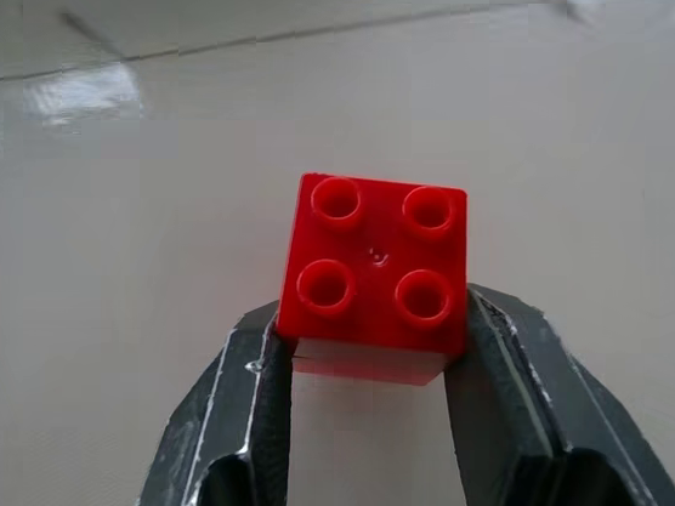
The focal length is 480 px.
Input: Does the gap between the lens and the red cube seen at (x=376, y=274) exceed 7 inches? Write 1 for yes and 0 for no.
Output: 0
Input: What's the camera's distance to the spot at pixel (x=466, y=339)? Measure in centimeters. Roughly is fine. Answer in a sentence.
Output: The spot at pixel (x=466, y=339) appears at a camera distance of 8 centimeters.
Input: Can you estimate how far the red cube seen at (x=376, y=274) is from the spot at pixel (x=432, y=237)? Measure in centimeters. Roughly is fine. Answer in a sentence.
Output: The distance from the spot at pixel (x=432, y=237) to the red cube seen at (x=376, y=274) is 1 centimeter.
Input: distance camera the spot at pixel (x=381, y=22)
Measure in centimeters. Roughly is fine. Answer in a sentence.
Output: The camera sees the spot at pixel (x=381, y=22) at a depth of 17 centimeters.
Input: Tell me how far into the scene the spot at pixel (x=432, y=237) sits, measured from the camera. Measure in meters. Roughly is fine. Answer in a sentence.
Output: The range from the camera to the spot at pixel (x=432, y=237) is 0.08 meters.
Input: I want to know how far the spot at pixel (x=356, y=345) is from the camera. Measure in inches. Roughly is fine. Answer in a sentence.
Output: Relative to the camera, the spot at pixel (x=356, y=345) sits at a depth of 3 inches.
